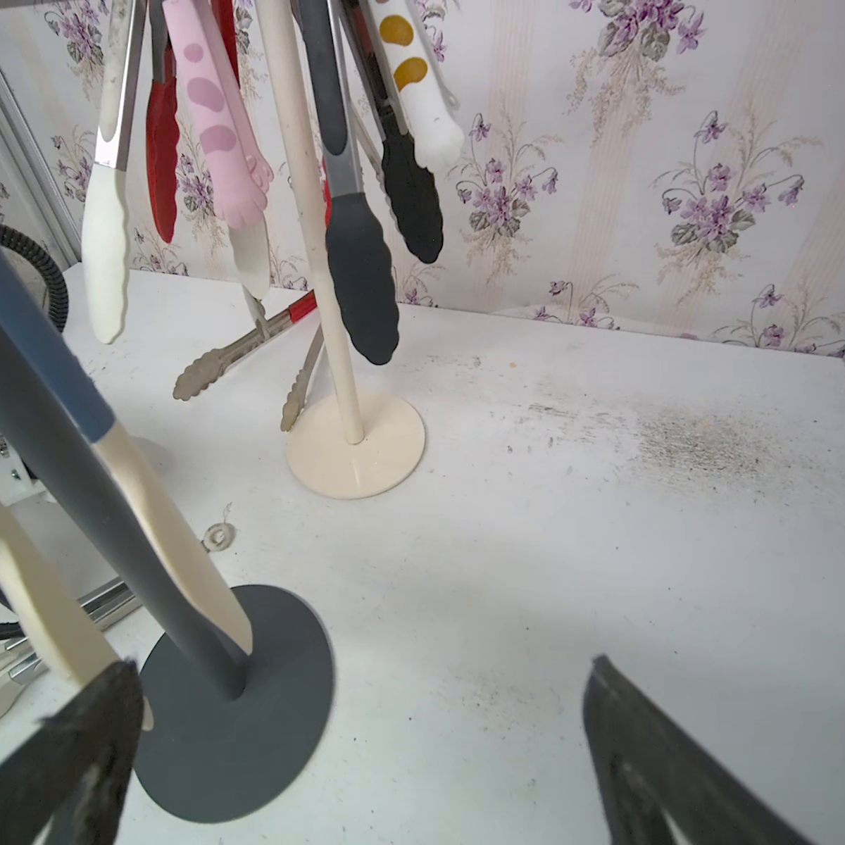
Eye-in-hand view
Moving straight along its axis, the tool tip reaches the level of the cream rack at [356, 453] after 33.6 cm.
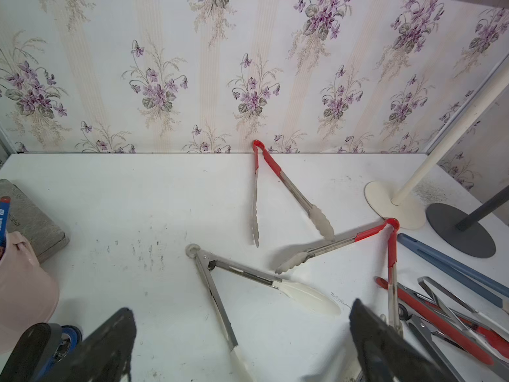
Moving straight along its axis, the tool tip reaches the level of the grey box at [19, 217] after 21.0 cm.
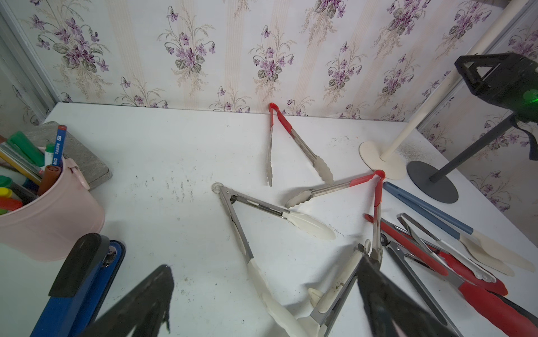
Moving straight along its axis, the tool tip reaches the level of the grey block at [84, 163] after 22.7 cm.
